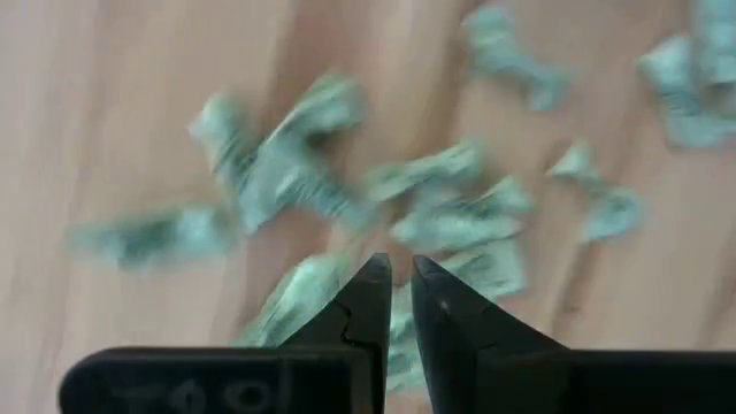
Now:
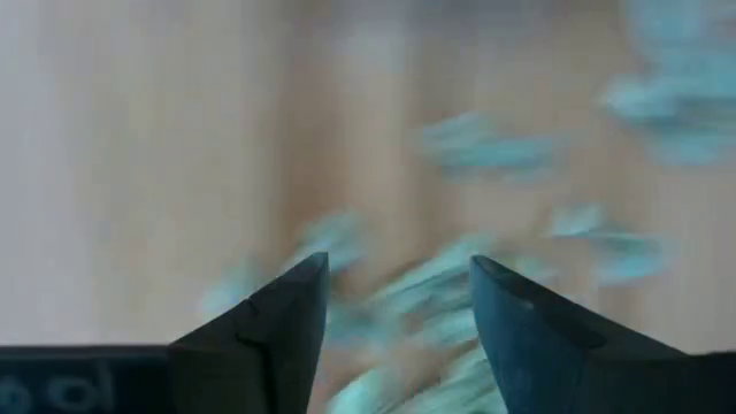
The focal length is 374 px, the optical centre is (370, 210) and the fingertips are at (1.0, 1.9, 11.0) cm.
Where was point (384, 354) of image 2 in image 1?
[358, 238]
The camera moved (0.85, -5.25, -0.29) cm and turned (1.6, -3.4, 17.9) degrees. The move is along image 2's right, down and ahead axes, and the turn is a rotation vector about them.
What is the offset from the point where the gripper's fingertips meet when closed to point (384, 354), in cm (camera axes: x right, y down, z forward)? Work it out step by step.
Same point in image 1: (358, 238)
Lens distortion: small
Corrected for the turn = (358, 238) rotated by (-1.6, 3.4, -17.9) degrees = (391, 247)
Shift in y = 247 − 354 = -107 px
Pixels from centre = 247 − 210 = 37 px
Depth = (focal length × move down − pixels from centre × move ahead) / shift = (374 × (-5.25) − 37 × (-0.29)) / (-107) = (-1963.5 − (-10.73)) / (-107) = -1952.77 / (-107) = 18.3 cm
Right of the camera = (x − centre x) × depth / focal length = (384 − 370) × 18.3 / 374 = 0.7 cm
Down from the camera = (y − centre y) × depth / focal length = (354 − 210) × 18.3 / 374 = 7.0 cm
Offset = (right, down, depth) − fingertips = (0.7, 7.0, 18.3) − (1.0, 1.9, 11.0) = (-0.3, 5.1, 7.3) cm
Between the fingers? no
